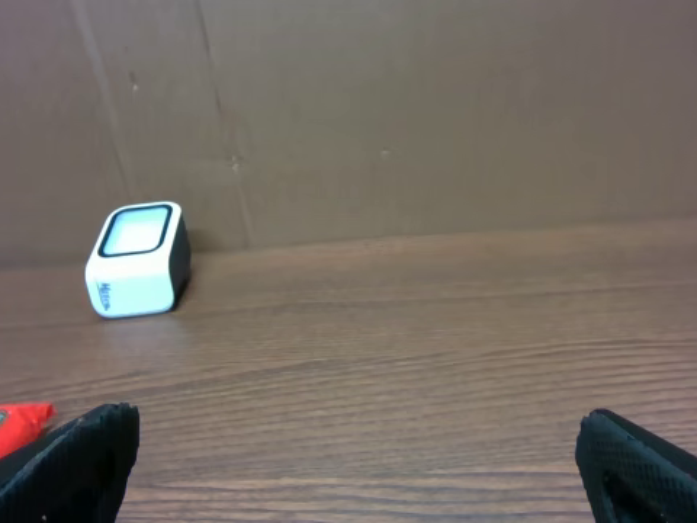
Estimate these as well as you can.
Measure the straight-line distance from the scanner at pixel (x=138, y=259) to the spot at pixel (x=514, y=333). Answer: 384 millimetres or so.
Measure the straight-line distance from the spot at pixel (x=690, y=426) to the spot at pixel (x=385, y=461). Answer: 204 millimetres or so.
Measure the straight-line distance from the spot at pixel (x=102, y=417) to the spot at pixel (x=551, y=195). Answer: 623 millimetres or so.
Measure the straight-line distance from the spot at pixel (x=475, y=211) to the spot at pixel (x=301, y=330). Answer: 304 millimetres or so.
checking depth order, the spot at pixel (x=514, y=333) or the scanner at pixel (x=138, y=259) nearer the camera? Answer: The spot at pixel (x=514, y=333) is nearer the lens.
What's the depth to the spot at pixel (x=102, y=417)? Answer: It's roughly 86 millimetres from the lens.
